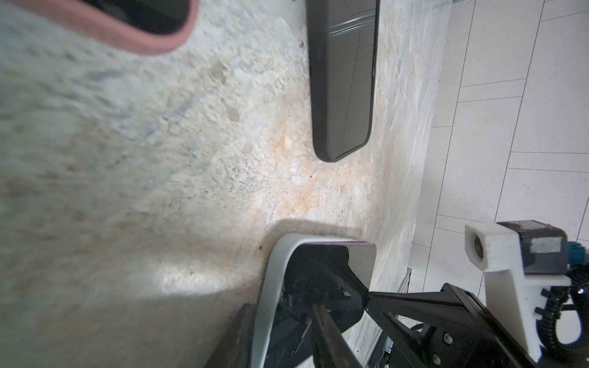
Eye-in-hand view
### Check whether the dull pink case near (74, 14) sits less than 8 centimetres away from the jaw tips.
No.

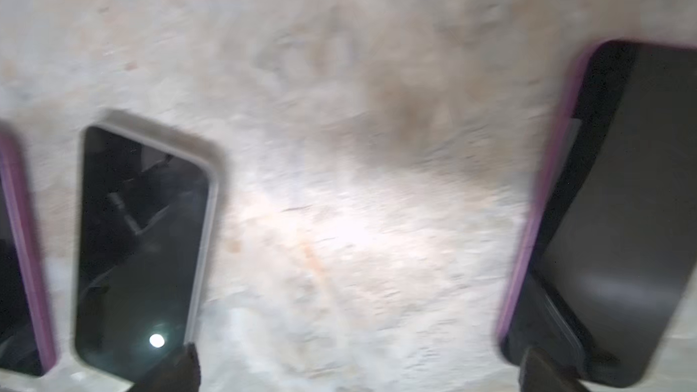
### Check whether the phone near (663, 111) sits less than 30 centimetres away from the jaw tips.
Yes.

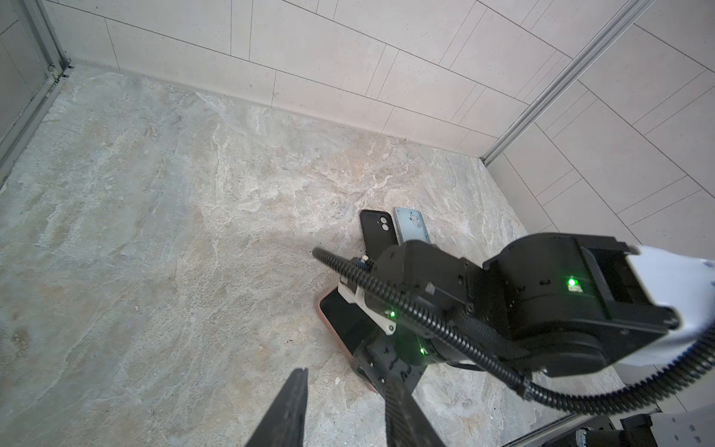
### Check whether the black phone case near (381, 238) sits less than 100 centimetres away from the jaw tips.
Yes.

